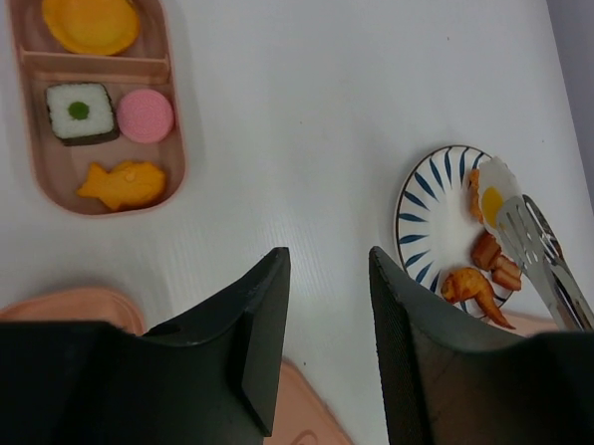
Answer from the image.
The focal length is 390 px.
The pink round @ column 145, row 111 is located 23.3 centimetres from the end effector's fingertips.
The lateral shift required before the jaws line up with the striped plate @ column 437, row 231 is 12.6 centimetres right.
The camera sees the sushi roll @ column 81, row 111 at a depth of 28.3 centimetres.
